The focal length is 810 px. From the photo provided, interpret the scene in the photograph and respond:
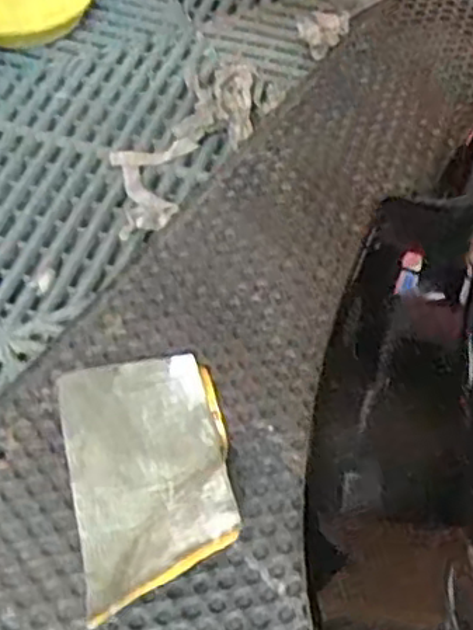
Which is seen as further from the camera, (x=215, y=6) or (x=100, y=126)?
(x=215, y=6)

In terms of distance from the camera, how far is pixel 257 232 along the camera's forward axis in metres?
0.453

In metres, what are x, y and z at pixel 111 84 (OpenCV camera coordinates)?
(-0.081, -0.152, 0.539)

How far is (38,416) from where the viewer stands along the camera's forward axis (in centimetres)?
39.0

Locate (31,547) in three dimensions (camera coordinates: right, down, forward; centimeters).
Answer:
(-8.6, 9.8, 35.5)

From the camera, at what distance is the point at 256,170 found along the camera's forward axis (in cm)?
47.8

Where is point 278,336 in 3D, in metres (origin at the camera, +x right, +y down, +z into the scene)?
(0.022, 0.011, 0.416)

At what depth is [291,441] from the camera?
0.382 m

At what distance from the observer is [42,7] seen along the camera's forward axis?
1.787 ft

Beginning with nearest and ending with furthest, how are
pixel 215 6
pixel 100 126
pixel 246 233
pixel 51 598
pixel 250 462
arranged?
pixel 51 598 < pixel 250 462 < pixel 246 233 < pixel 100 126 < pixel 215 6

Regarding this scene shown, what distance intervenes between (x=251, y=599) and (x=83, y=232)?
9.06 inches

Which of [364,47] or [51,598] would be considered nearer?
[51,598]

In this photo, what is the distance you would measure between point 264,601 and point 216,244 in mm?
194

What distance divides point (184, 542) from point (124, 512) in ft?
0.144

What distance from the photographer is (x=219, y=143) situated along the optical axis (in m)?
0.499

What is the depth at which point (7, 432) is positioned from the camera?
1.261 ft

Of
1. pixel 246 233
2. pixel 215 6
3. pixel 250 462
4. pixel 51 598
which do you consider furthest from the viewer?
pixel 215 6

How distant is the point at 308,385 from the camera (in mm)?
397

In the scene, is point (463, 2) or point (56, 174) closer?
point (56, 174)

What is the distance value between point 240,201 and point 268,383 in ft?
0.399

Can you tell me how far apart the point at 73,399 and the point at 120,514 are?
5.6 centimetres

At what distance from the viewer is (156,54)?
560 millimetres

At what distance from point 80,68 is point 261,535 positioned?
0.342 metres
